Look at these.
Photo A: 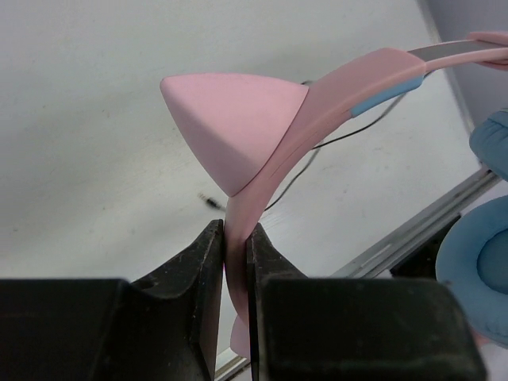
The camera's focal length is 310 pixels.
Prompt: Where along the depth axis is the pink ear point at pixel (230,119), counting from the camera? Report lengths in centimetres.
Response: About 10.3 cm.

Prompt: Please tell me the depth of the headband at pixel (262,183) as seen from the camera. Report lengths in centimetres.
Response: About 10.9 cm.

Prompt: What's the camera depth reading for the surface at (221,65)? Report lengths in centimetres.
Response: About 44.5 cm.

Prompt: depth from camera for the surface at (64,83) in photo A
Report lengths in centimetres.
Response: About 37.2 cm.

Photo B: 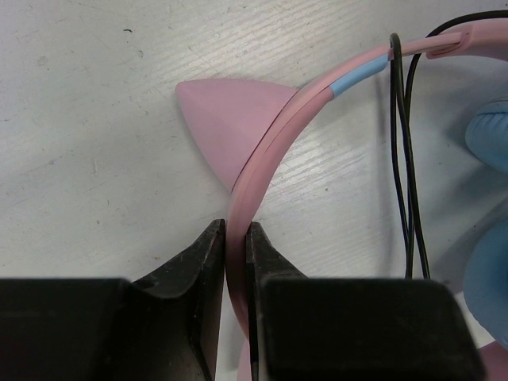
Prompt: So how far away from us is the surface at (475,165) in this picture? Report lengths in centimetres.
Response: About 17.0 cm.

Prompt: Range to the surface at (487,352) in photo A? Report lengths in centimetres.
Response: About 57.6 cm.

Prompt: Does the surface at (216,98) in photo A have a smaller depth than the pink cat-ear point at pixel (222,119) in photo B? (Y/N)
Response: Y.

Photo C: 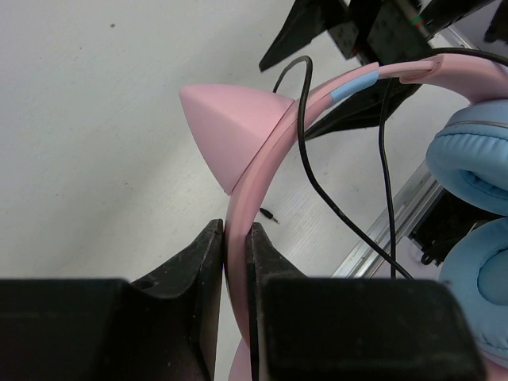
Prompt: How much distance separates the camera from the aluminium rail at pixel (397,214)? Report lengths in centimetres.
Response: About 47.9 cm.

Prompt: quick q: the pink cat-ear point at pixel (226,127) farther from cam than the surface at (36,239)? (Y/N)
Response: N.

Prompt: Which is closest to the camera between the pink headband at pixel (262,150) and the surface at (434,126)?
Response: The pink headband at pixel (262,150).

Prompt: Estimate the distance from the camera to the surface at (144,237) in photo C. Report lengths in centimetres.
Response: About 42.0 cm.

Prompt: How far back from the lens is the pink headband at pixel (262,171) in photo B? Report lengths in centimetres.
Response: About 12.2 cm.

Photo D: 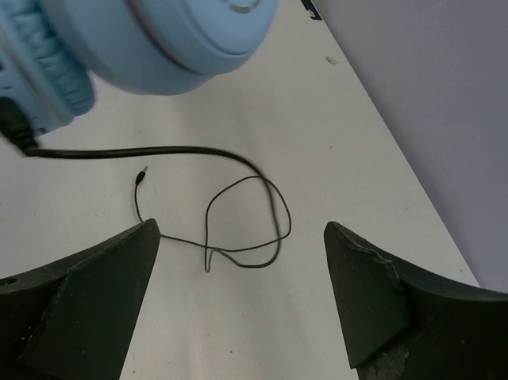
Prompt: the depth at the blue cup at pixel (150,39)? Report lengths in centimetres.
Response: About 8.7 cm.

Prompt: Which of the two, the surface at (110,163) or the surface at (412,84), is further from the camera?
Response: The surface at (412,84).

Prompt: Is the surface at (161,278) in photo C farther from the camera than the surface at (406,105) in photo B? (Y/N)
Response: N.

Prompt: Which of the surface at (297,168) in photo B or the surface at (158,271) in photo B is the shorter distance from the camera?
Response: The surface at (158,271) in photo B.

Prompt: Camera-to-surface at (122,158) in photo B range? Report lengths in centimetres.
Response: About 14.6 cm.

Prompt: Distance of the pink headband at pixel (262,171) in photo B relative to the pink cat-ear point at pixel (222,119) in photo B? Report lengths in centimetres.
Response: About 2.7 cm.

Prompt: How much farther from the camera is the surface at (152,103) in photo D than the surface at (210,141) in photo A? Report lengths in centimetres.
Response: 38.6 cm.

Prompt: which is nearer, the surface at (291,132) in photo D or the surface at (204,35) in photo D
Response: The surface at (204,35) in photo D.

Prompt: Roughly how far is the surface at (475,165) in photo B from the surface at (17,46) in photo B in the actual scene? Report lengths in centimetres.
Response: About 22.9 cm.

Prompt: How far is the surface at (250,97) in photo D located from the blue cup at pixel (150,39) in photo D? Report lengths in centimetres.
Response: About 50.0 cm.

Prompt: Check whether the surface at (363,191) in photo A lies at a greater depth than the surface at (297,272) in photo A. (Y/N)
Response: Y.

